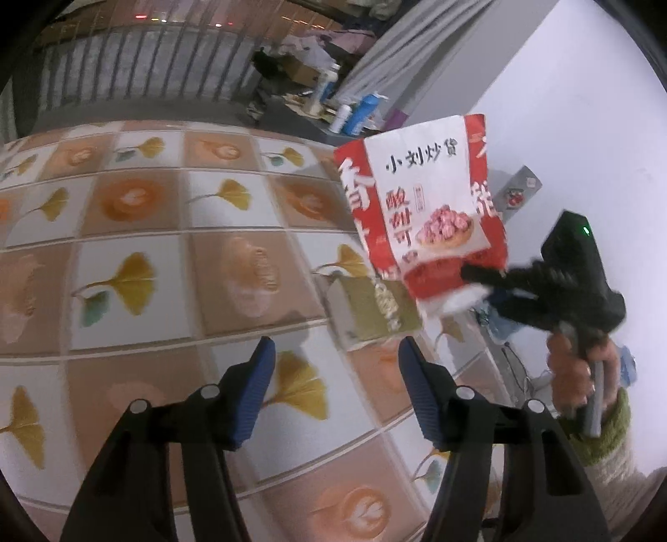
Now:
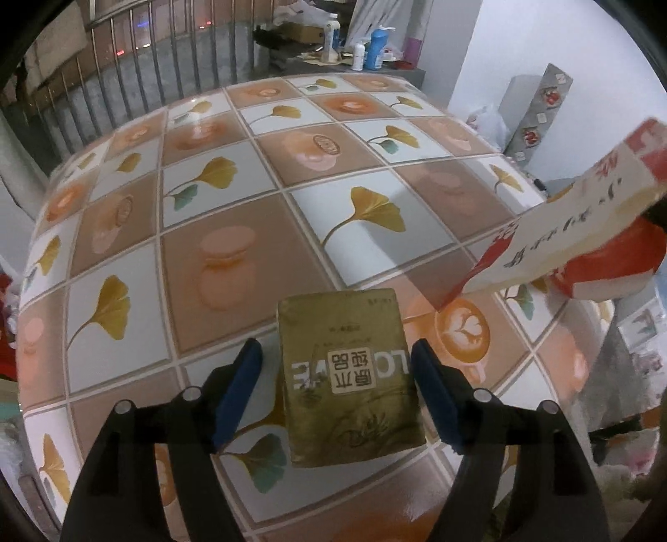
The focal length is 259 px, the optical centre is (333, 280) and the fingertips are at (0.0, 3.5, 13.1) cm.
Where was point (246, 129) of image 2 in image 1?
[182, 212]
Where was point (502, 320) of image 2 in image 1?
[405, 500]
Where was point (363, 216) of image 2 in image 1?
[285, 396]
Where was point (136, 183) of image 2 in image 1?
[51, 248]
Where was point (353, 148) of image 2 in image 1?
[295, 280]
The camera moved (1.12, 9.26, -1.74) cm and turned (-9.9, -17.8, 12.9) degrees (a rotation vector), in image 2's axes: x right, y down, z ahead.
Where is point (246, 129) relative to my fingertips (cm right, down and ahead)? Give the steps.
Same point in image 1: (182, 212)
Lens distortion: too large to triangulate
Estimated depth ≈ 23.6 cm
Right of the camera ≈ -9.6 cm
Down from the camera ≈ -16.5 cm
From the fingertips = (right, down, depth) - fingertips = (-9.6, -16.5, 23.6) - (0.0, 3.5, 13.1) = (-9.6, -20.0, 10.5) cm
Between the fingers? no
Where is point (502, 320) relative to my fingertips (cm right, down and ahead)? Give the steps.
Same point in image 1: (405, 500)
Lens distortion: too large to triangulate
Estimated depth ≈ 14.7 cm
Right of the camera ≈ 11.5 cm
Down from the camera ≈ 2.7 cm
From the fingertips = (right, down, depth) - fingertips = (11.5, 2.7, 14.7) - (0.0, 3.5, 13.1) = (11.5, -0.8, 1.6) cm
Between the fingers? no
